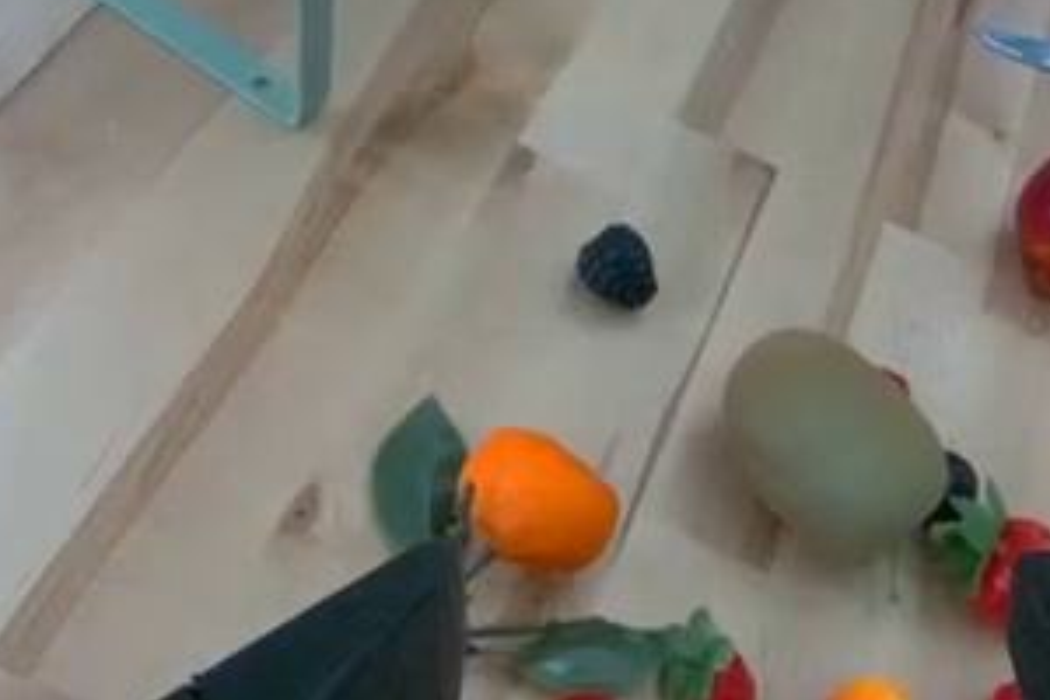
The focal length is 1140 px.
What is the direct line distance between the kiwi located at 834,442 and the leaf located at 425,449 in inches?
4.5
Not the length, the width: how wide is the kiwi located at 834,442 in inches?
2.8
Need depth of the kiwi located at 834,442 from the camera. I need it in inches.
12.5
